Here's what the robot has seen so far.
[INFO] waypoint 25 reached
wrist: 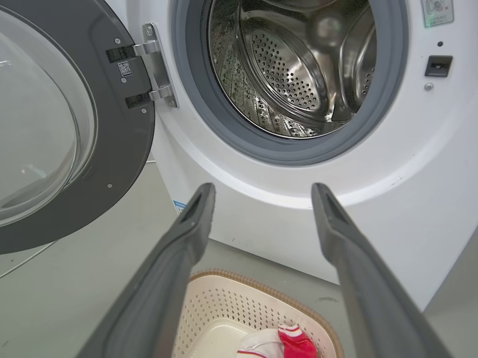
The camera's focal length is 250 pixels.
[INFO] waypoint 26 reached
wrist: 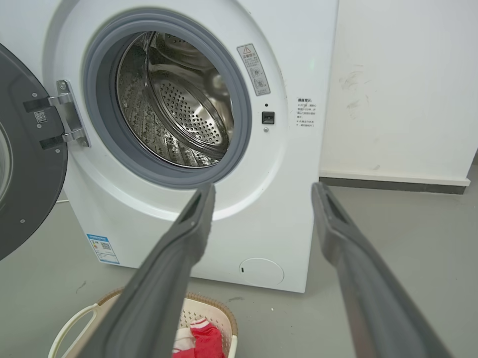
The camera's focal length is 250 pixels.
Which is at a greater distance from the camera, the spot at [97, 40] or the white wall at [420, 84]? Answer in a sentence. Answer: Between the spot at [97, 40] and the white wall at [420, 84], the one lying at greater depth is the white wall at [420, 84].
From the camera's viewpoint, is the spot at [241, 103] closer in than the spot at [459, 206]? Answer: yes
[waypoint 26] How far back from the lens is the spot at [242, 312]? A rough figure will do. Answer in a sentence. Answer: From where the picture was taken, the spot at [242, 312] is about 0.64 m away.
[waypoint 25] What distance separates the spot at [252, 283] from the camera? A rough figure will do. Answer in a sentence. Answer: As far as I can tell, the spot at [252, 283] is 0.44 m from the camera.
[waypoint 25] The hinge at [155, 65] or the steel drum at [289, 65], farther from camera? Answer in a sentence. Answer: Of the hinge at [155, 65] and the steel drum at [289, 65], the camera is farther from the steel drum.
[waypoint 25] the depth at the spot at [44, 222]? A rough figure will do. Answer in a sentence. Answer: The estimated depth of the spot at [44, 222] from the camera is 0.43 m.
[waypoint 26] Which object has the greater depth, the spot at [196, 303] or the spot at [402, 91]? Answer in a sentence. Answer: Measured from the camera, the farther of the spot at [196, 303] and the spot at [402, 91] is the spot at [402, 91].
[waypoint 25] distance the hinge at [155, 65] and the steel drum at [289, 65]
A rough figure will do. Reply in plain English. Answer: Straight-line distance, the hinge at [155, 65] to the steel drum at [289, 65]: 0.41 m.
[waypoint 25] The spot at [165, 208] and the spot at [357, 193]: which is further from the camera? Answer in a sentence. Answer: Given the spot at [165, 208] and the spot at [357, 193], the farther one from the lens is the spot at [165, 208].
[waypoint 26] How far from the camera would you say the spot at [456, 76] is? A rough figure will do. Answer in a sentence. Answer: The spot at [456, 76] appears at a camera distance of 0.78 m.
